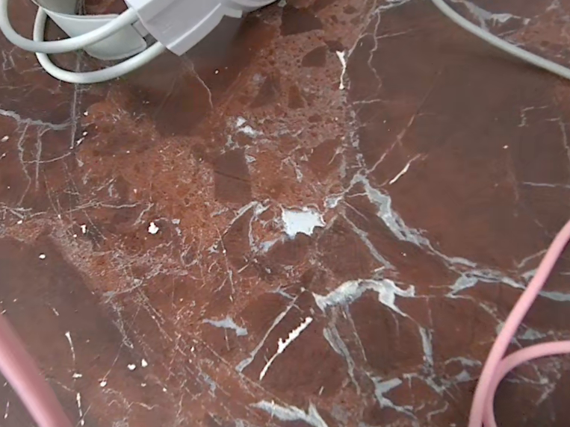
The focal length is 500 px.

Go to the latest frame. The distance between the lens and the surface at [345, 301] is 223 mm.
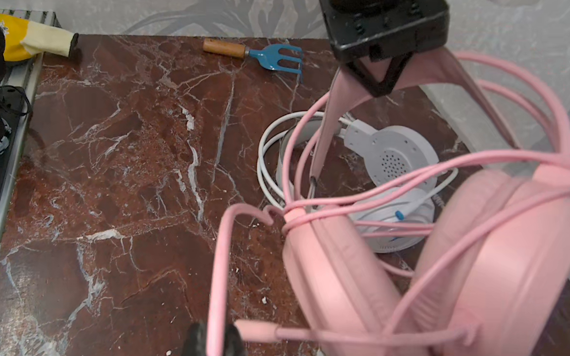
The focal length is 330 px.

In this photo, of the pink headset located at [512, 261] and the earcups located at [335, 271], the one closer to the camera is the pink headset.
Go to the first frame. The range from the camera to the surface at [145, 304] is 244 mm.
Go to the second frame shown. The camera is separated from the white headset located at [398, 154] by 473 mm.
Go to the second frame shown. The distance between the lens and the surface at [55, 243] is 333 mm.
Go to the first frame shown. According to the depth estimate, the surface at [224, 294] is 237 mm from the camera.
